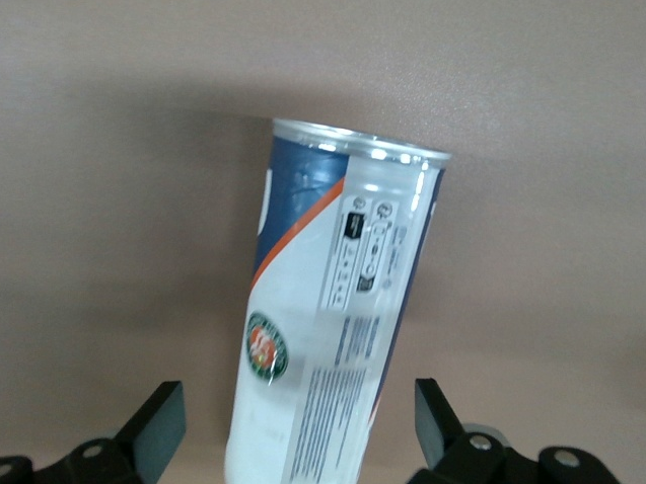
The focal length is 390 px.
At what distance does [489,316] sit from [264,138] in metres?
0.162

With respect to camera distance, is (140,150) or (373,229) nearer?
(373,229)

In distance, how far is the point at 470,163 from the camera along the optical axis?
201 mm

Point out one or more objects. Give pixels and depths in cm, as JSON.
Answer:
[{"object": "can", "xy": [335, 333], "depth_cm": 14.7}]

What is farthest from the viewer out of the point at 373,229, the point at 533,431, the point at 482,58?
the point at 533,431

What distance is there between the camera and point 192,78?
19.2 cm

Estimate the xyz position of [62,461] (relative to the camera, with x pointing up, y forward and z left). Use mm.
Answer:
(-57, 101, 67)

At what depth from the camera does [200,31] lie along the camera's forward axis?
186 millimetres

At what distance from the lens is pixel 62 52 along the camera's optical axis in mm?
190

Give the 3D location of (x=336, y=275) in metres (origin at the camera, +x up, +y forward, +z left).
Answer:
(-0.012, 0.140, -0.005)

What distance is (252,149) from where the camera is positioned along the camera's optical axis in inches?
7.95

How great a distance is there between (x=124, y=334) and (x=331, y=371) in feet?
0.495

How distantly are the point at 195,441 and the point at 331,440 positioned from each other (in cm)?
14.2

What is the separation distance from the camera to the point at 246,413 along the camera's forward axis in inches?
6.62

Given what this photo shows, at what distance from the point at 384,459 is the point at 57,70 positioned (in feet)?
0.973

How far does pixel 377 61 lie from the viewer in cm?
18.7

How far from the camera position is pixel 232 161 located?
204 mm

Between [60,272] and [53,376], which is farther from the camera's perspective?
[53,376]
